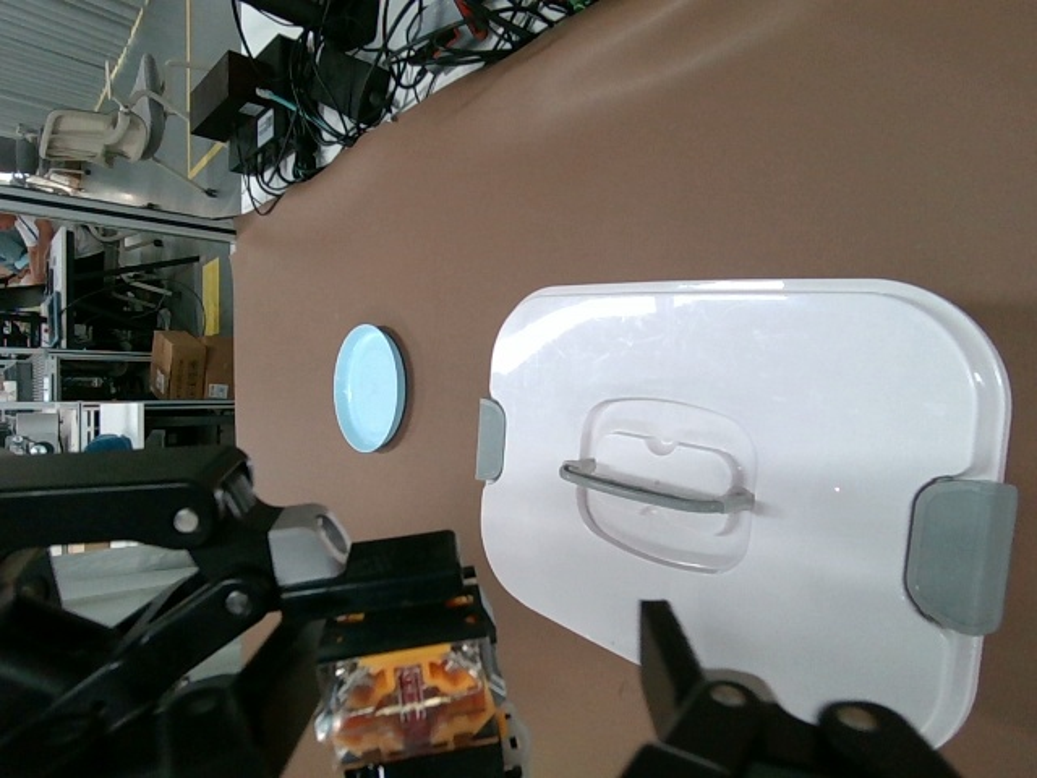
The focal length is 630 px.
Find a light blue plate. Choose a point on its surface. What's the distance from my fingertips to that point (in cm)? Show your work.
Where the fingertips would meet: at (480, 619), depth ≈ 16.4 cm
Light blue plate: at (368, 365), depth ≈ 92.1 cm
Ahead = object depth − fingertip depth = 92.1 − 16.4 = 75.7 cm
Right of the fingertips ≈ -21.5 cm
Down from the fingertips ≈ -9.8 cm
Total distance = √(ahead² + right² + down²) = √(75.7² + (-21.5)² + (-9.8)²) = 79.3 cm
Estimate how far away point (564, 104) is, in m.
0.651
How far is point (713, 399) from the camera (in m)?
0.355
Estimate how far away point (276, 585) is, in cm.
20.5
